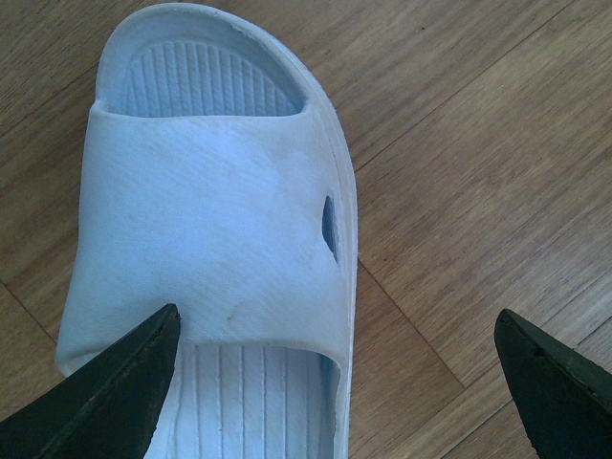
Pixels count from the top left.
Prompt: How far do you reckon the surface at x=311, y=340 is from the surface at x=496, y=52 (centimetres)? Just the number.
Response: 14.4

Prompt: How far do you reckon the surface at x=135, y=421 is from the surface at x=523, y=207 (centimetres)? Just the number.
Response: 16.1

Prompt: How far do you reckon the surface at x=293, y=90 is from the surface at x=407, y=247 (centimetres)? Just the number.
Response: 7.7

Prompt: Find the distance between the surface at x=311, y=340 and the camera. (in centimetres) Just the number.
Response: 10.4

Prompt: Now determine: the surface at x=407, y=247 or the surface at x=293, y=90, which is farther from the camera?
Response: surface at x=407, y=247

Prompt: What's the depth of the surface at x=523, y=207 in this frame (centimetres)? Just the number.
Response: 16.1

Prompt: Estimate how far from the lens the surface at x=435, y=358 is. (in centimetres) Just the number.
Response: 15.9

